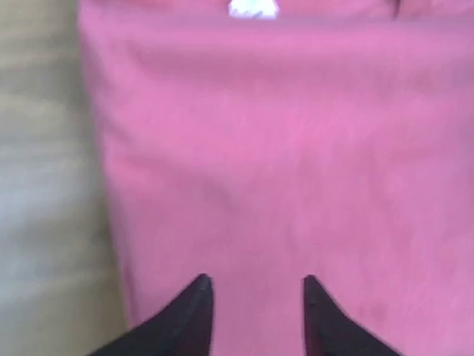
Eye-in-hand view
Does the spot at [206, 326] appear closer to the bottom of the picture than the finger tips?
yes
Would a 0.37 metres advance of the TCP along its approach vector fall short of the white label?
no
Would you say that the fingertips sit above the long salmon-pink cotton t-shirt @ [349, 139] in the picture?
no
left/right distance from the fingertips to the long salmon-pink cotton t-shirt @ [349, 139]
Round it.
right by 0.04 metres
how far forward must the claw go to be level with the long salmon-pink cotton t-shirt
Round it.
approximately 0.12 metres
